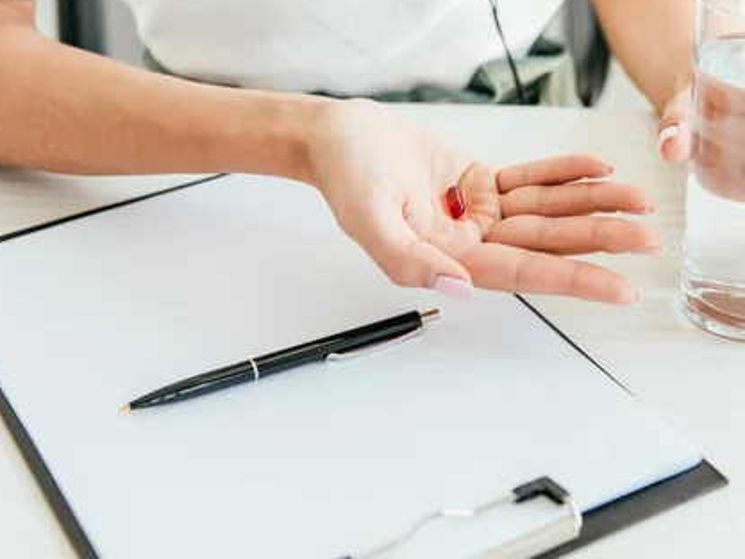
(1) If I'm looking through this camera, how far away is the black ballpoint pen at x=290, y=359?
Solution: Roughly 76.6 centimeters.
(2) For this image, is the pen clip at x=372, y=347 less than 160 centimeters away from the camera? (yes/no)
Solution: Yes.
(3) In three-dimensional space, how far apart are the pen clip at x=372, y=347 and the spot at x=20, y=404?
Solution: Roughly 13.7 centimeters.
